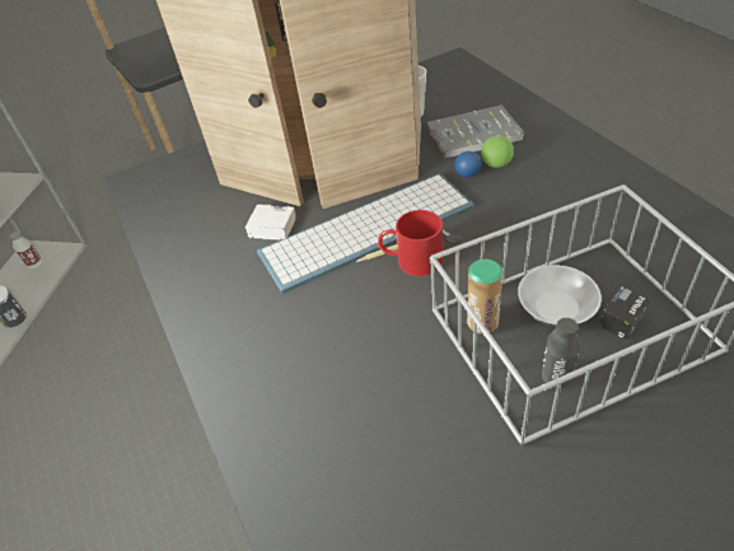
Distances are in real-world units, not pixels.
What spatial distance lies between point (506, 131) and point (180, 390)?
115.0cm

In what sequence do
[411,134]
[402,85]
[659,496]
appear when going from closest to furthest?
[659,496]
[402,85]
[411,134]

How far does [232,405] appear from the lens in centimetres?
98.9

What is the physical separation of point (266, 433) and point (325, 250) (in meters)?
0.392

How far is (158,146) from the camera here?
268.3 centimetres

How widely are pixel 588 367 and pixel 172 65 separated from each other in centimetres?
191.7

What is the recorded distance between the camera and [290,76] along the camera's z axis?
1.426m

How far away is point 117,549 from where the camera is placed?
146.7cm

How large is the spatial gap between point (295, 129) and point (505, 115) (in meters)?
0.515

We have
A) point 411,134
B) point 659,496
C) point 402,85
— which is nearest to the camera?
point 659,496

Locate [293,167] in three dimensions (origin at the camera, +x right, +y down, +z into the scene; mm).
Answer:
(-152, -222, 1252)

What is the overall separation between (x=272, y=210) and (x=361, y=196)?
0.638 feet

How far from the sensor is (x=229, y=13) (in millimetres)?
1045

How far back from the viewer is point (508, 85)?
1.580 m

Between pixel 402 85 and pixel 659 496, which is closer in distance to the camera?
pixel 659 496

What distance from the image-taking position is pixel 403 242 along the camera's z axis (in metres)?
1.097

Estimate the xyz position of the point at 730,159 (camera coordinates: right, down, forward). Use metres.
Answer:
(1.341, -0.426, 2.222)

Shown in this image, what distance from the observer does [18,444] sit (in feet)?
5.574

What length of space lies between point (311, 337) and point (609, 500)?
531 mm

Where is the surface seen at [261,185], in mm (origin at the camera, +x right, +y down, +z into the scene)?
(-231, -198, 1334)

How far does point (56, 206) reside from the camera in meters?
2.453
